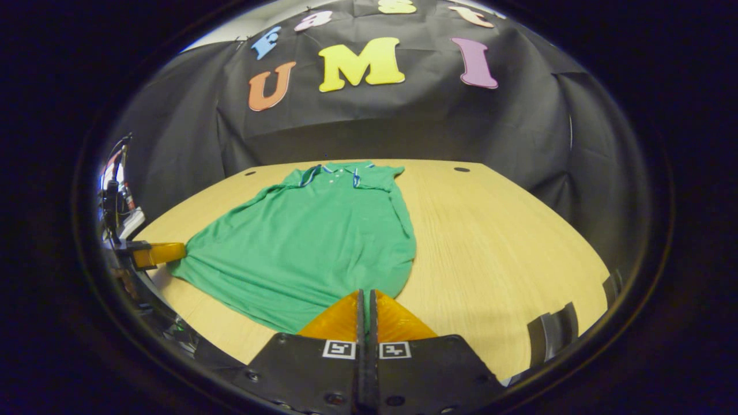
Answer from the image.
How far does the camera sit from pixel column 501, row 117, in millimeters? Looks like 470 mm.
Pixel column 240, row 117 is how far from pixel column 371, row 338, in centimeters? approx 113.3 cm
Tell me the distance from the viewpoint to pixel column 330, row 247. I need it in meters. I'd estimate 0.243 m.
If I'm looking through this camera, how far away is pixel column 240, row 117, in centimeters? I'd estimate 67.2 cm.
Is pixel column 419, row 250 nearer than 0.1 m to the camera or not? no
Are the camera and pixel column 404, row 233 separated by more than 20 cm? yes
